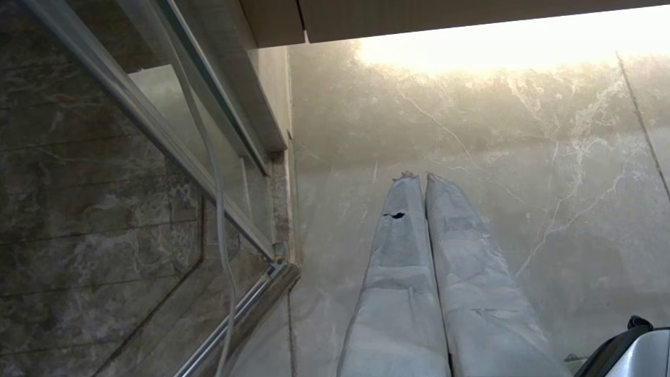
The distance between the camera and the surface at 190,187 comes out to 0.722 metres.
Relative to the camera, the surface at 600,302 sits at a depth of 0.603 metres.
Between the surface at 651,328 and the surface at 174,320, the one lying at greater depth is the surface at 174,320.
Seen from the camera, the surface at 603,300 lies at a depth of 0.603 metres.
